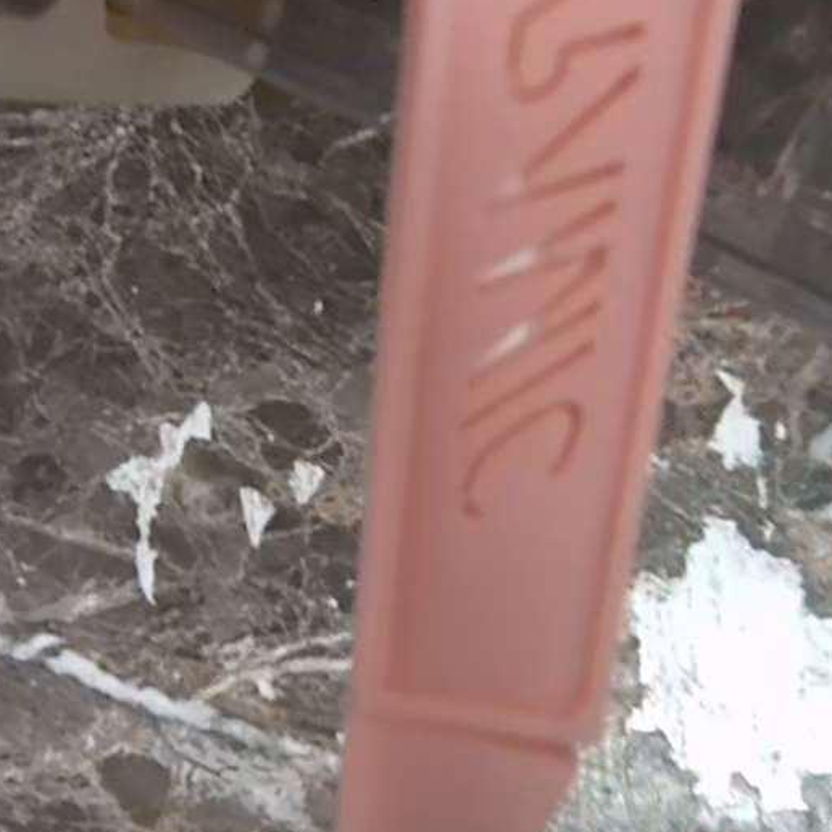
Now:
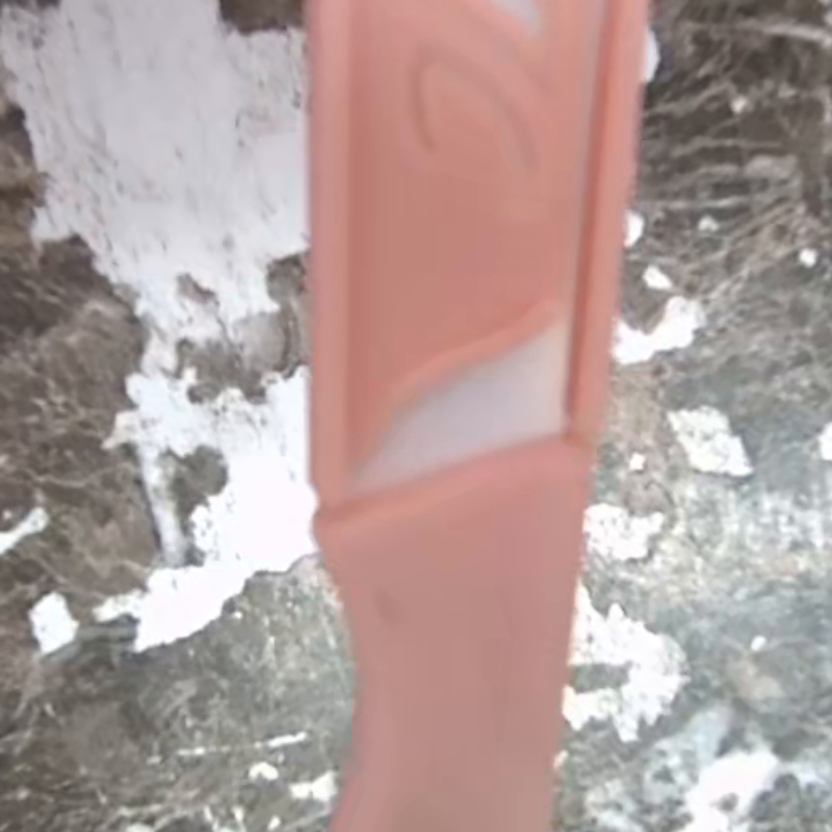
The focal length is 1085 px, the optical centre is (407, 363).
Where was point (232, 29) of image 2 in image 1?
[811, 613]
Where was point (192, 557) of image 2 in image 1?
out of view
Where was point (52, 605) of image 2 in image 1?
out of view
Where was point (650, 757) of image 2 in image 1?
out of view
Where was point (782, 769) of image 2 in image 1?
out of view
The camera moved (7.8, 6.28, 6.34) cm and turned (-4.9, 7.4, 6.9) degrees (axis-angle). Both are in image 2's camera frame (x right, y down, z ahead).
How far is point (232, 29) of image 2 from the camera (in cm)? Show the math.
In image 1: (811, 613)
Lens distortion: small, but non-square pixels can throw off triangulation
Depth ≈ 15.4 cm
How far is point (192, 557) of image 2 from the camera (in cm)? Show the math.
In image 1: out of view, so can't triangulate
Depth ≈ 17.7 cm
